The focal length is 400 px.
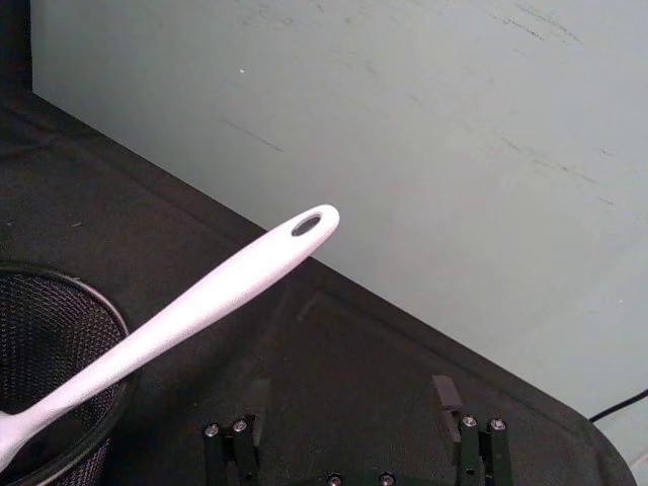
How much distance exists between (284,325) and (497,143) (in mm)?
443

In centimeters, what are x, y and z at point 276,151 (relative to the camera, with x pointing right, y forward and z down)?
(-8.2, 70.0, -16.2)

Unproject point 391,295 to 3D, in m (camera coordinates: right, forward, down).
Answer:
(0.129, 0.763, 0.099)

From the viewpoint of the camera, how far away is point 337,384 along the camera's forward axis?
0.301m

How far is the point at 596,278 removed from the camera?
62.5 cm

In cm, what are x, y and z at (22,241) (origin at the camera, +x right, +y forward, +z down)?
(-21.7, 28.4, -0.1)

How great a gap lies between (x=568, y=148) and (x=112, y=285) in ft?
1.934

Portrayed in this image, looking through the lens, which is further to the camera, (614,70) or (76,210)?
(614,70)

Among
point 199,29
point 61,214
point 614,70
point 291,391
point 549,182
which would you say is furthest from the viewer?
point 199,29

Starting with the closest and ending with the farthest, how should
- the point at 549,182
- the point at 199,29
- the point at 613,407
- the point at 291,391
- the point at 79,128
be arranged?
1. the point at 291,391
2. the point at 79,128
3. the point at 549,182
4. the point at 199,29
5. the point at 613,407

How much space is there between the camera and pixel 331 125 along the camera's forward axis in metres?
0.649

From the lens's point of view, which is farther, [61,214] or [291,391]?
[61,214]

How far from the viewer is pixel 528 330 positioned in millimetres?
703

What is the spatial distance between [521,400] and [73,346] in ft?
1.185

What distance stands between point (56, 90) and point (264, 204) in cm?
48.5

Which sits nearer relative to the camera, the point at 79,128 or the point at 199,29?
the point at 79,128

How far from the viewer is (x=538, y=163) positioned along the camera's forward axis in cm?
57.8

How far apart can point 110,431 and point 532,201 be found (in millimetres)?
627

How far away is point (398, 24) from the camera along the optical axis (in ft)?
1.818

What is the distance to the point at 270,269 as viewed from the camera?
124 mm

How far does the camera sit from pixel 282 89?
647 mm

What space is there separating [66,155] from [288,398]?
0.298m

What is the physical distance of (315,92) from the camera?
2.077 feet
